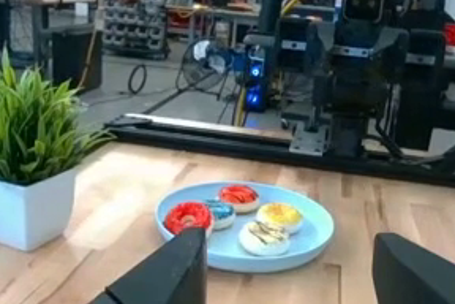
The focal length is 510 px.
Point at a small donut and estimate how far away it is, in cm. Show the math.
Location: (275, 214)
Edge pixels: (261, 207), (302, 224)
Apparent span = sqrt((302 - 261)**2 + (224 - 207)**2) = 44 px
Physical span ~ 5.2 cm
Distance from the camera = focal length * physical span / apparent span = 510 * 5.2 / 44 = 60.3 cm
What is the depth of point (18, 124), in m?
0.471
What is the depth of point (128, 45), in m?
5.041
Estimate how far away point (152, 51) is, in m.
5.013
